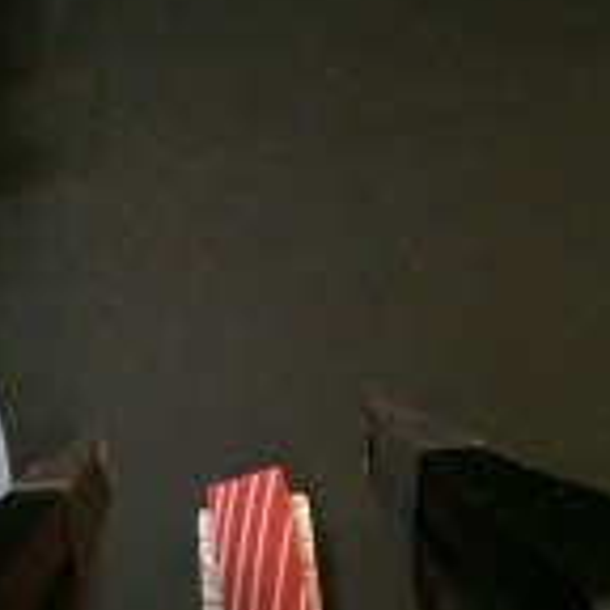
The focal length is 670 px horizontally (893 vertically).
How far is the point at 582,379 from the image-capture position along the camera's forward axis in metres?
0.231

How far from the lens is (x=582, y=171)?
25.5 centimetres

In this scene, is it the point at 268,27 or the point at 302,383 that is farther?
the point at 268,27

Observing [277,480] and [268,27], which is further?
[268,27]

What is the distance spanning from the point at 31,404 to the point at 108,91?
0.337 feet

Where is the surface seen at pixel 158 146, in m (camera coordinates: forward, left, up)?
(0.260, 0.058, 0.047)

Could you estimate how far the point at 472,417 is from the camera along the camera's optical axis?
0.226 m

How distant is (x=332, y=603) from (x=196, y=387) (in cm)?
7.1

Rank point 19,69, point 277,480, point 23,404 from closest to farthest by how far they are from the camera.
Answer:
point 277,480 < point 23,404 < point 19,69

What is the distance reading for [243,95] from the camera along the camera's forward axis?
0.267 meters

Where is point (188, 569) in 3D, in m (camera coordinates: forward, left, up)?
(0.210, 0.038, -0.064)

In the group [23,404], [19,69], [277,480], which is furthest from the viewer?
[19,69]

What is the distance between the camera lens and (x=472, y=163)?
256 mm

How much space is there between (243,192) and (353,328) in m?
0.058

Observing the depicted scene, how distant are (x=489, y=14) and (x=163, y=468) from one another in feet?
0.607

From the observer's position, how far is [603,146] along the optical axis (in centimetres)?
25.8

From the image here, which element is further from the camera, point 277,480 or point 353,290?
point 353,290

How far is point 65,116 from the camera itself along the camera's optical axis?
0.868ft

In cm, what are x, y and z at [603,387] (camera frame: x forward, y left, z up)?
(23.0, -9.8, -2.1)

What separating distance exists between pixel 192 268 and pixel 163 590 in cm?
8.7

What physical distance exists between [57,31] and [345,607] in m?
0.211

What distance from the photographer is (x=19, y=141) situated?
0.261 m

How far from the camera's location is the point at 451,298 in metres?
0.240
